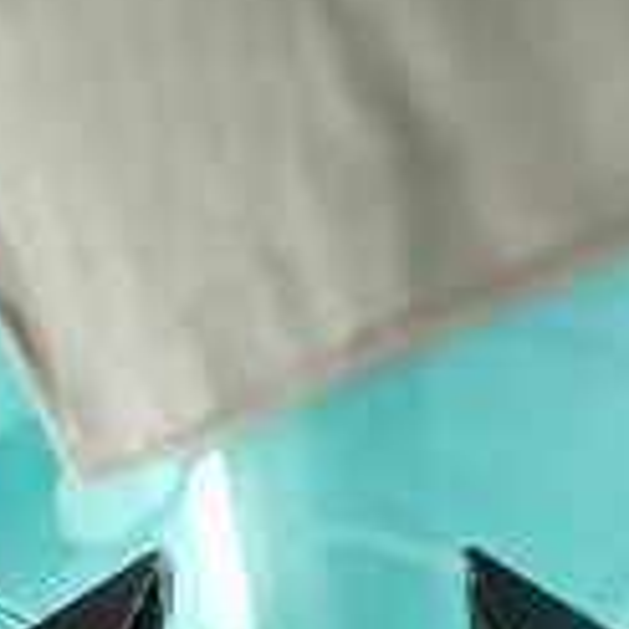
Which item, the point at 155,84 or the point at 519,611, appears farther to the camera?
the point at 155,84

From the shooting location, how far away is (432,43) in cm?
21.6

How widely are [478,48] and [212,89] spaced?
67mm

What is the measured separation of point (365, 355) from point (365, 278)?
0.019 meters

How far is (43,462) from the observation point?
37.3cm

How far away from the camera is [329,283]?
258mm

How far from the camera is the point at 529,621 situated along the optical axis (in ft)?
0.527

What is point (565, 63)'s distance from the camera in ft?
0.663

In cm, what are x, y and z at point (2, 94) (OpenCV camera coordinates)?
(-8.0, -5.7, 30.2)

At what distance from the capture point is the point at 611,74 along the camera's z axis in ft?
0.649

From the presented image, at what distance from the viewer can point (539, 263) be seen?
8.72 inches

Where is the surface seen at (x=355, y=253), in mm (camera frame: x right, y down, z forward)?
(9, -13, 249)

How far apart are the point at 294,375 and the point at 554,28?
0.109 metres

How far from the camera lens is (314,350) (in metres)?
0.270

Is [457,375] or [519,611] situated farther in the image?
[457,375]

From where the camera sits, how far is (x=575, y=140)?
0.678 ft

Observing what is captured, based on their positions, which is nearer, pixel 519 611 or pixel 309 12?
pixel 519 611

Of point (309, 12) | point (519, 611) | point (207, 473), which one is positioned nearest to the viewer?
point (519, 611)

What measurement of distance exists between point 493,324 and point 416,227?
0.025 metres

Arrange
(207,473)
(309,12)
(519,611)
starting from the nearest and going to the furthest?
(519,611) < (309,12) < (207,473)

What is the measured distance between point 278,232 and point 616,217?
3.15 inches

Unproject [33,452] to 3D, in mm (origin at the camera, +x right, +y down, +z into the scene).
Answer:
(-91, 45, 374)

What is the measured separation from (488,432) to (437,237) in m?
0.044
